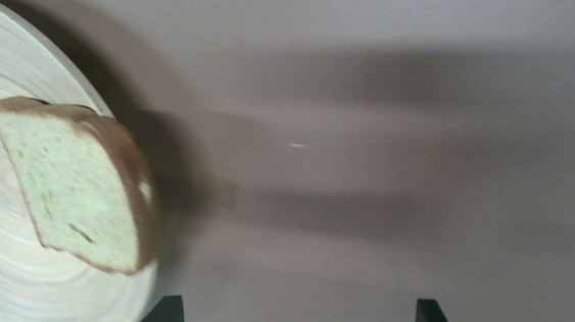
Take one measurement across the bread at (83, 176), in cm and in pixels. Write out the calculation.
Physical size ≈ 11.2 cm
Edge pixels: (56, 105), (120, 272)
Size in pixels = sqrt((120 - 56)^2 + (272 - 105)^2) = 179 px
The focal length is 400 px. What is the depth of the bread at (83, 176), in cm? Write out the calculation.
Depth = focal length * physical size / size in pixels = 400 * 11.2 / 179 = 25.0 cm
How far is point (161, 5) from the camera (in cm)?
24.8
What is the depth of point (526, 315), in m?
0.258
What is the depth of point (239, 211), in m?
0.285
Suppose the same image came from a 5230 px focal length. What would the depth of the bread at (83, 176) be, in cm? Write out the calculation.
Depth = focal length * physical size / size in pixels = 5230 * 11.2 / 179 = 327.2 cm
